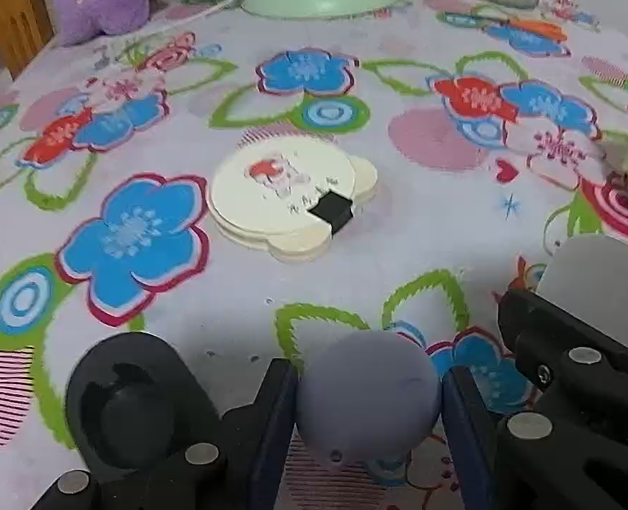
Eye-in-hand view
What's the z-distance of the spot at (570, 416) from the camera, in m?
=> I'd estimate 0.069 m.
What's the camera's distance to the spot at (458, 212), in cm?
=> It's roughly 19.9 cm from the lens.
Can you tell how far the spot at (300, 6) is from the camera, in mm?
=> 380 mm from the camera.
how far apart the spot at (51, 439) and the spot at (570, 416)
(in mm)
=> Just about 172 mm.
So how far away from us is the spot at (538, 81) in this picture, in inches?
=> 11.3 in.
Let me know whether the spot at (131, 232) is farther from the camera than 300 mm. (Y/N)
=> N
